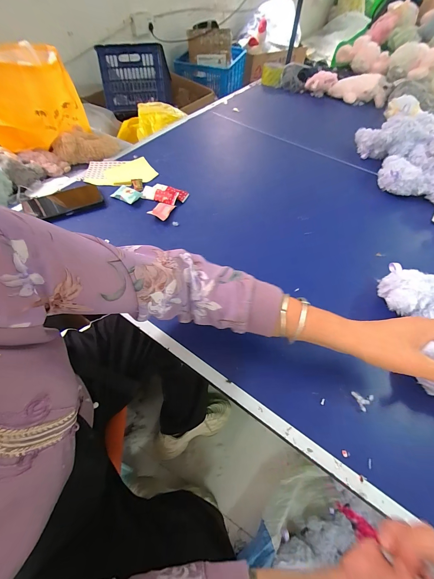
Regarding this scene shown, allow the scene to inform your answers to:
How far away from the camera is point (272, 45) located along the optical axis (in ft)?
6.84

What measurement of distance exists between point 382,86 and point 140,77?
1094mm

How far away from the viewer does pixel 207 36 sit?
1590 mm

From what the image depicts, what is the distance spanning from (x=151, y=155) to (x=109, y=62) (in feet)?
2.97

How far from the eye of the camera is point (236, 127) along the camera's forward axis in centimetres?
84.2

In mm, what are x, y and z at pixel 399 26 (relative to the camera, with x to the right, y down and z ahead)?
(772, -1111, 1046)

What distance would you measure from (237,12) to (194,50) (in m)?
0.62

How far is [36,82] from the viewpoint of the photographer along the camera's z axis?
53.3cm

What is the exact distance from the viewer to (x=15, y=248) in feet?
0.64

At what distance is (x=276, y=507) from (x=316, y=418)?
473 mm

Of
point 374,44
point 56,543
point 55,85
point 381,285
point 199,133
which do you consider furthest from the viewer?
point 374,44

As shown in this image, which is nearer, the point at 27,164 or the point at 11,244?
the point at 11,244

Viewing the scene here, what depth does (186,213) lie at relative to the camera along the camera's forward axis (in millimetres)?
592

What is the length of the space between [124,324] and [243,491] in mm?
596

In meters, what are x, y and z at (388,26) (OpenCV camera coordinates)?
(0.739, -1.130, 1.066)

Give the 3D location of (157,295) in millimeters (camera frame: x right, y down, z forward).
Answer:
(-72, 7, 297)

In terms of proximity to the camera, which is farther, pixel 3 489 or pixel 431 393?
pixel 431 393

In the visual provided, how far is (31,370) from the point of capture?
0.23 metres

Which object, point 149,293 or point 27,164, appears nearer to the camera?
point 149,293

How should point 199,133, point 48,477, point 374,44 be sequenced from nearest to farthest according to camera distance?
point 48,477 < point 199,133 < point 374,44

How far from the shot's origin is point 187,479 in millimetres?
734

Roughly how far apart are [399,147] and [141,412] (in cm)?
113.0

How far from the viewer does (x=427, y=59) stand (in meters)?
0.93
